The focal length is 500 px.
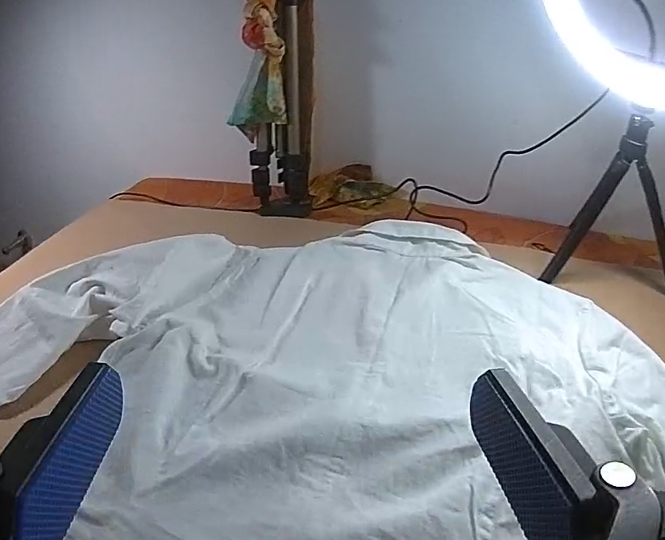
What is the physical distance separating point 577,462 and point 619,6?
1.599 ft

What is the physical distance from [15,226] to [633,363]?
119.2 centimetres

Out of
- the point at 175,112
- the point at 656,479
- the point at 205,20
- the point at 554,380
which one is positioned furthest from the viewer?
the point at 175,112

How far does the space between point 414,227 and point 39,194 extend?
0.793 metres

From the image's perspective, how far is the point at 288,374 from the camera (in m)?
0.381

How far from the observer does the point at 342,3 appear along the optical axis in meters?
0.548

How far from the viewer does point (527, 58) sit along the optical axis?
516mm

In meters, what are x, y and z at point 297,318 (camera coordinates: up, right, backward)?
(-0.043, -0.030, -0.444)

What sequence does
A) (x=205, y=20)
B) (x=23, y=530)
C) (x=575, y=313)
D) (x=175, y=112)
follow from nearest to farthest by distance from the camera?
(x=23, y=530) < (x=575, y=313) < (x=205, y=20) < (x=175, y=112)

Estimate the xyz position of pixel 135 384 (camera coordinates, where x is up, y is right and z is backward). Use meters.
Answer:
(-0.093, -0.154, -0.369)

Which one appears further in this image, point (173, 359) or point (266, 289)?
point (266, 289)

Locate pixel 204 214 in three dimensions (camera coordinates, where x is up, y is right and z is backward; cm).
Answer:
(7.2, -17.0, -64.9)

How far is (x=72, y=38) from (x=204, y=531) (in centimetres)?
76.8

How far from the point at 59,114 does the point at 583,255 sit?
0.867m

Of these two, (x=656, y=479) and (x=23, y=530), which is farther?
(x=656, y=479)

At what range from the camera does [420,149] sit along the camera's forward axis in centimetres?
62.5

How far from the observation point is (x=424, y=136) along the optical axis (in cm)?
61.4

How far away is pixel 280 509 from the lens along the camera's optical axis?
0.924ft

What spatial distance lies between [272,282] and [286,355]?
110 mm

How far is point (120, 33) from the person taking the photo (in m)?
0.655

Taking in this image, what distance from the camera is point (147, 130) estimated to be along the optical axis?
74.0cm

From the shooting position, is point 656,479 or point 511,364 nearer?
point 656,479

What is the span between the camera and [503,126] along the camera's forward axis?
22.60 inches
